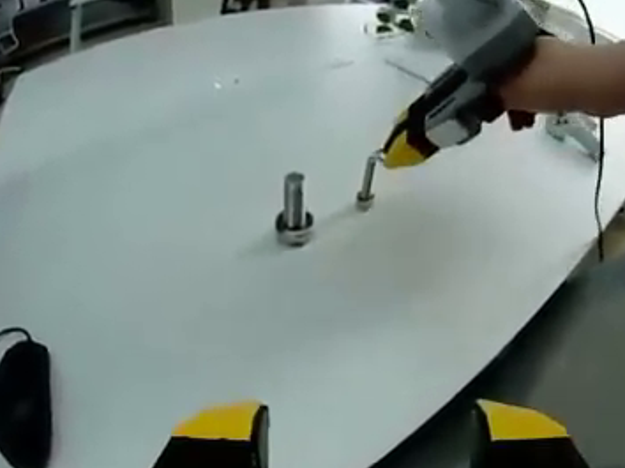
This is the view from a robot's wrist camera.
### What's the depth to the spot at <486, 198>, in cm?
Estimated at 41.9 cm.

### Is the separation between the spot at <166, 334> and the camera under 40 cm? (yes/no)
Yes.

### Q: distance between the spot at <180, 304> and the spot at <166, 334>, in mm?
Around 31 mm.

